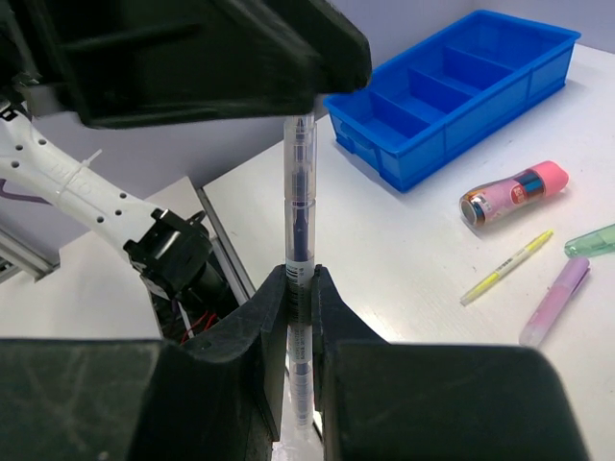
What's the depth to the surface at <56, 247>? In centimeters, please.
69.0 centimeters
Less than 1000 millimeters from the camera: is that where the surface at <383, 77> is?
yes
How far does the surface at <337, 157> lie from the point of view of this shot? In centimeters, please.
64.4 centimeters
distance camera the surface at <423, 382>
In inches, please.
1.2 inches
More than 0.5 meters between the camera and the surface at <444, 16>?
yes
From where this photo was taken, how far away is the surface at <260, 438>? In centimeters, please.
7.0 centimeters
